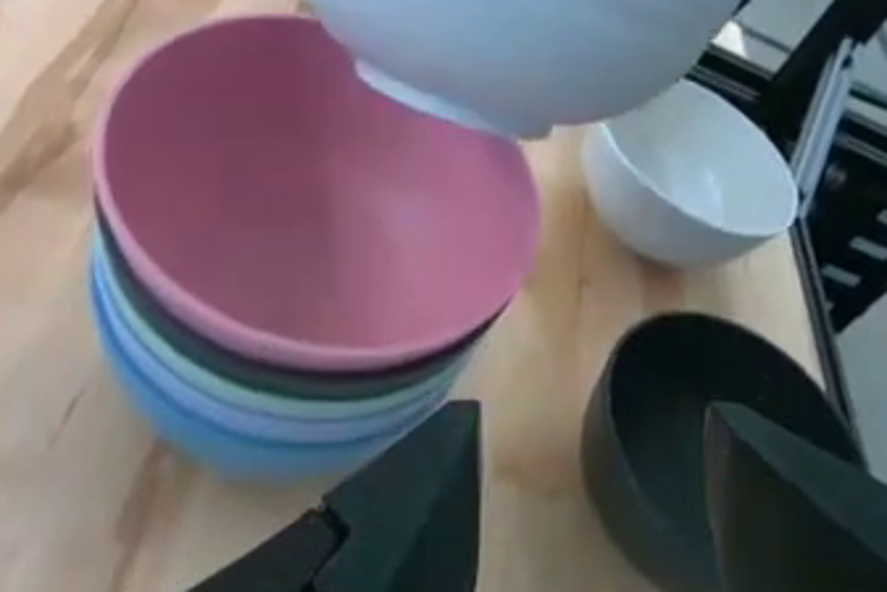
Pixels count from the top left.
To move the carried black bowl at pixel (688,361) closer to the middle of the picture, which way would it have to go, right or left?
=> left
If only the right half of the picture were kept, would the part of the blue bowl at pixel (256,461) be cropped out?
=> yes
